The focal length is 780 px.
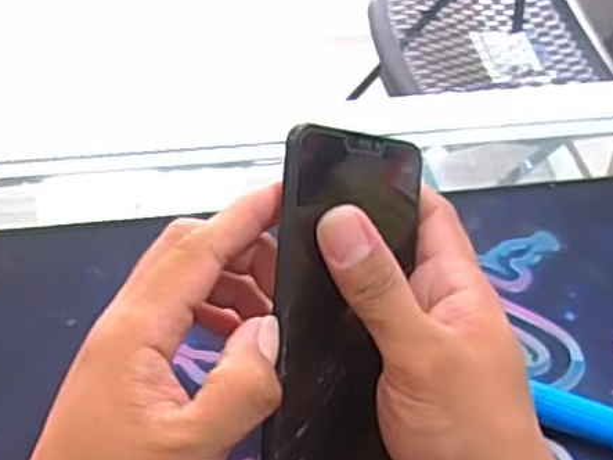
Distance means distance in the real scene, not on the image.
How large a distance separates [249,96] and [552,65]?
2.397 feet

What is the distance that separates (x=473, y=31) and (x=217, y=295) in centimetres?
142.2

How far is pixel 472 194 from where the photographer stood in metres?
0.464

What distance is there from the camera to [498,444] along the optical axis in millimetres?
285

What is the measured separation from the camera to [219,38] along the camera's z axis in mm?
2203

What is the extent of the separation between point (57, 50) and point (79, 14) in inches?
6.45

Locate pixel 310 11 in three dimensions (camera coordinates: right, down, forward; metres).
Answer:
(0.004, -0.603, 2.239)

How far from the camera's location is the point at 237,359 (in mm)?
264

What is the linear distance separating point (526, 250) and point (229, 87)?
5.475 ft

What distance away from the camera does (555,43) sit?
1.648 metres

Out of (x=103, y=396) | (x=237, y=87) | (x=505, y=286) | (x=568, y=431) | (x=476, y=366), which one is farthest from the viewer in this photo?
(x=237, y=87)

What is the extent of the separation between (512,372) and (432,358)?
0.036 m

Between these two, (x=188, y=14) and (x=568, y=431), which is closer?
(x=568, y=431)

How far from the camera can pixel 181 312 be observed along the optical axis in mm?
280

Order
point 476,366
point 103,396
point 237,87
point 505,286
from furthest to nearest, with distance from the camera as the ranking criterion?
point 237,87 > point 505,286 > point 476,366 > point 103,396

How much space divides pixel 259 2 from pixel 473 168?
2.704 feet

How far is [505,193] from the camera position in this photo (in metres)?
0.474

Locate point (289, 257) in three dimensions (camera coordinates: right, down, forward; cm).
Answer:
(-0.7, 1.0, 29.3)

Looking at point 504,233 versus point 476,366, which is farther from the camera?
point 504,233

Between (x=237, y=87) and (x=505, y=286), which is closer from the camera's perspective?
(x=505, y=286)

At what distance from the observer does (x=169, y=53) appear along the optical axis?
2164mm

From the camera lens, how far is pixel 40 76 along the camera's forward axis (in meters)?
1.988

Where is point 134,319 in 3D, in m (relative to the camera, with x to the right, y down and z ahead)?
(-0.061, 0.031, 0.270)
